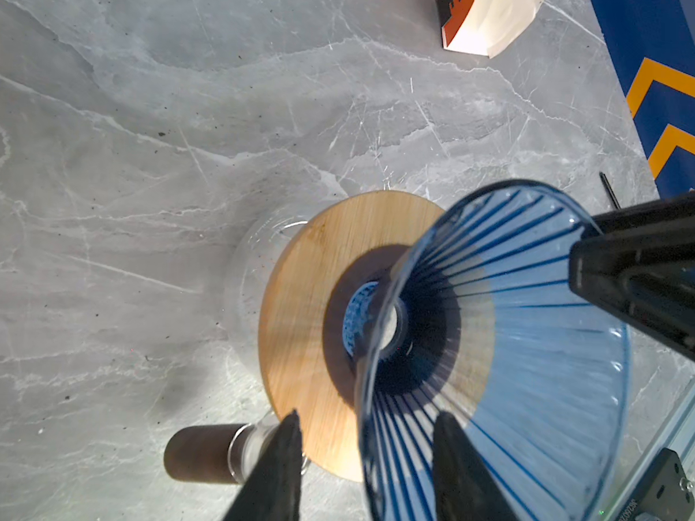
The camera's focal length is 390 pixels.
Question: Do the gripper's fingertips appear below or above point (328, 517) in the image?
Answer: In the image, the gripper's fingertips are above point (328, 517).

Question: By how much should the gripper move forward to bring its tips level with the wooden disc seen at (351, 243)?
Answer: The wooden disc seen at (351, 243) lies ahead of the gripper tips, along the gripper axis, by 2.5 in.

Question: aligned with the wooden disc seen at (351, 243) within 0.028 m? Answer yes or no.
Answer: Yes

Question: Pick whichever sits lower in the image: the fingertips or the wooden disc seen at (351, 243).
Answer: The fingertips are lower in the image.

